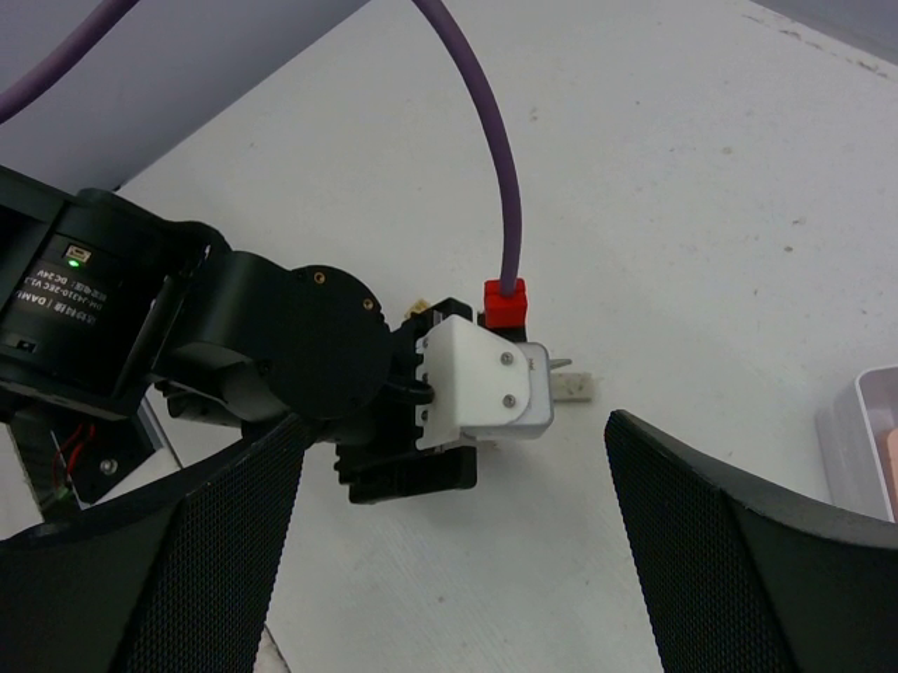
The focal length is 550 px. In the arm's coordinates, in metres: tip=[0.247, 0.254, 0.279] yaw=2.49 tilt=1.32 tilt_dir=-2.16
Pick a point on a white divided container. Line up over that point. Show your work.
White divided container: pixel (862, 414)
Going straight down, the gripper lands at: (547, 528)
Offset right in the image ≈ 0.188 m
Offset up in the image ≈ 0.050 m
Image right, in the arm's axes = (cos(yaw), sin(yaw)) = (cos(2.49), sin(2.49)) = (-0.795, 0.606)
Image up, in the arm's axes = (-sin(yaw), cos(yaw)) = (-0.606, -0.795)
Move = offset right × image right + offset up × image up = 0.188 × (-0.795, 0.606) + 0.050 × (-0.606, -0.795) = (-0.180, 0.074) m
Goal = tip + move = (0.247, 0.254) + (-0.180, 0.074) = (0.067, 0.328) m
Distance to move = √((-0.180)² + 0.074²) = 0.195 m
Lined up before the move (within 0.02 m)? 0.195 ≥ 0.02, so no
